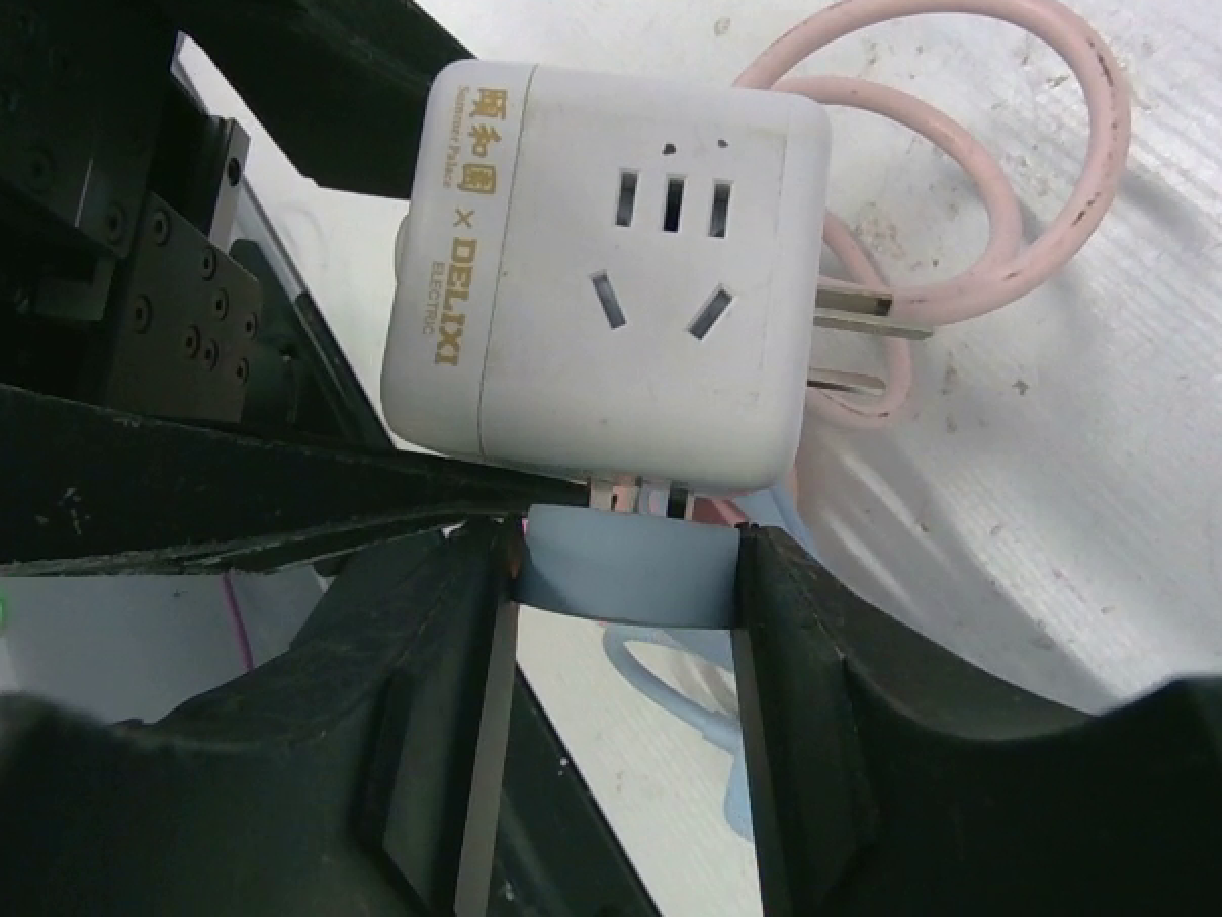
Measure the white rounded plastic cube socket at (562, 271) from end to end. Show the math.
Real size ≈ 5.7 cm
Edges: (398, 253), (815, 299)
Apparent size = sqrt((815 - 398)^2 + (299 - 253)^2) = 420 px
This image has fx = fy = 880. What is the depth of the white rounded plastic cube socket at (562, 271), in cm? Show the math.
Distance from the camera = focal length * real size / apparent size = 880 * 5.7 / 420 = 11.9 cm
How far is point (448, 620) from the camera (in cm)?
10.3
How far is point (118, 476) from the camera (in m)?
0.107
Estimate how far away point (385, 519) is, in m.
0.140
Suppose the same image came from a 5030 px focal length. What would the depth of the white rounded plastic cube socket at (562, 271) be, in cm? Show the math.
Distance from the camera = focal length * real size / apparent size = 5030 * 5.7 / 420 = 68.3 cm
